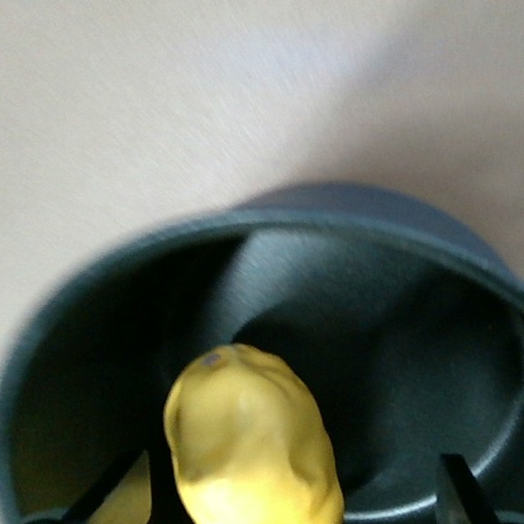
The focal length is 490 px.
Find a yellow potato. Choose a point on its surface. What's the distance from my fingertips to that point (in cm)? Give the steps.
Where the fingertips would meet: pixel (298, 465), depth ≈ 16.4 cm
Yellow potato: pixel (244, 430), depth ≈ 14.8 cm
Forward = object depth − fingertip depth = 14.8 − 16.4 = -1.6 cm
Right of the fingertips ≈ -1.5 cm
Down from the fingertips ≈ -1.6 cm
Distance = √(forward² + right² + down²) = √((-1.6)² + (-1.5)² + (-1.6)²) = 2.7 cm
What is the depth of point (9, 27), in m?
0.180
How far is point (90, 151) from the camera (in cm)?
19.1
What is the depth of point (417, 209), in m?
0.176
